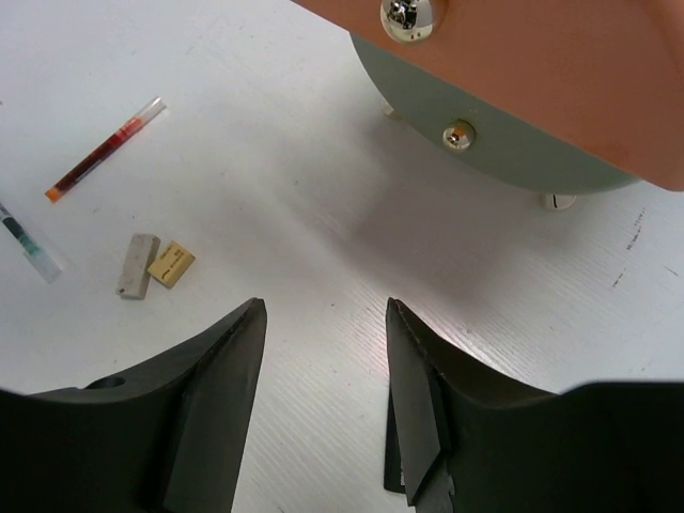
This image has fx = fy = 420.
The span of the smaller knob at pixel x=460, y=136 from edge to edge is 21 mm.
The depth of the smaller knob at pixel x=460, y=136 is 285 mm.
